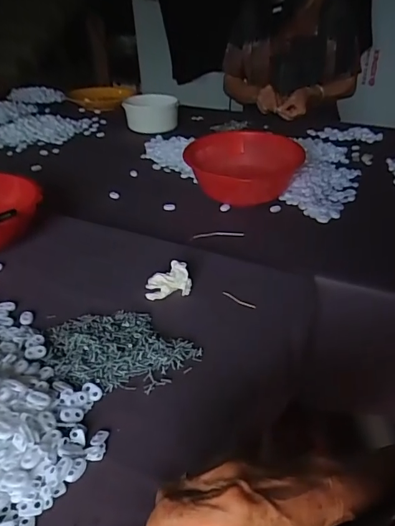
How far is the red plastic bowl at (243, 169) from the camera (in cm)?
90.4
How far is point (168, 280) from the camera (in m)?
0.598
